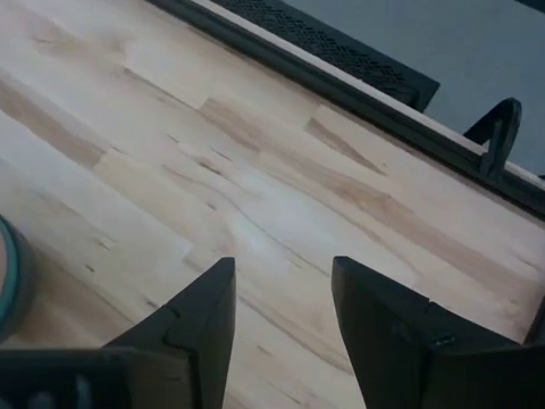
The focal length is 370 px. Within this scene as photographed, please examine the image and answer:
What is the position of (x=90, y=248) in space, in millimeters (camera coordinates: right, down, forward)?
(-195, 47, 380)

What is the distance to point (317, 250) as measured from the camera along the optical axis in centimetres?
39.0

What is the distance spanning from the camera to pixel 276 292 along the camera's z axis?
1.232ft

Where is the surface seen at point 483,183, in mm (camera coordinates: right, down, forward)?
(233, -23, 421)

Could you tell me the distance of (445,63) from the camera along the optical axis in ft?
4.99

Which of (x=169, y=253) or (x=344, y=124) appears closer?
(x=169, y=253)

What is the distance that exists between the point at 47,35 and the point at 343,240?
0.45 meters

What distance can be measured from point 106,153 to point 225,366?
1.267 ft

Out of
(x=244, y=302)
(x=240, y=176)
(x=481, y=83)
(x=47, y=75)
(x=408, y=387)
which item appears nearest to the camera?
(x=408, y=387)

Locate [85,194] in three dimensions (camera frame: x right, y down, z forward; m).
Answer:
(-0.209, -0.011, 0.397)

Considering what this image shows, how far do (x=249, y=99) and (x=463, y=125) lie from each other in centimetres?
125.9

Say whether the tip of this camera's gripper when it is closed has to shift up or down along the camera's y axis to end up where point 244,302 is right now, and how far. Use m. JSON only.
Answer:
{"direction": "down", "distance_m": 0.080}

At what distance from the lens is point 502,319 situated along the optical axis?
14.84 inches

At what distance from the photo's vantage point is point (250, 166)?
1.360 ft

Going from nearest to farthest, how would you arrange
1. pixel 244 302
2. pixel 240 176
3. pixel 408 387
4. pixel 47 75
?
pixel 408 387, pixel 244 302, pixel 240 176, pixel 47 75

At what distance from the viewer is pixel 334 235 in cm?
39.5

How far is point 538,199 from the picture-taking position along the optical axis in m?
0.40

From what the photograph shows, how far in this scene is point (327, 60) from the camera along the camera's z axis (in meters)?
0.79

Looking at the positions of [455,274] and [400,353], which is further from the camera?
[455,274]

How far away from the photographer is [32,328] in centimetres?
35.3

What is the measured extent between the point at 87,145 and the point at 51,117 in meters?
0.06

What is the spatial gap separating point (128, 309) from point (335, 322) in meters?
0.21

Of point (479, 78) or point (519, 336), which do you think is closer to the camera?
point (519, 336)

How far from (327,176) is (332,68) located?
13.8 centimetres

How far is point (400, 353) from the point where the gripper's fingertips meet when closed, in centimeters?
4.6

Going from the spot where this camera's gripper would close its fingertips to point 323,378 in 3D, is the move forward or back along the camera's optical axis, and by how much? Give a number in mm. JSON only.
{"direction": "forward", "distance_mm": 244}

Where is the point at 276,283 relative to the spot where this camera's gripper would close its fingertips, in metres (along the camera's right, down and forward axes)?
(0.000, 0.062, 0.269)
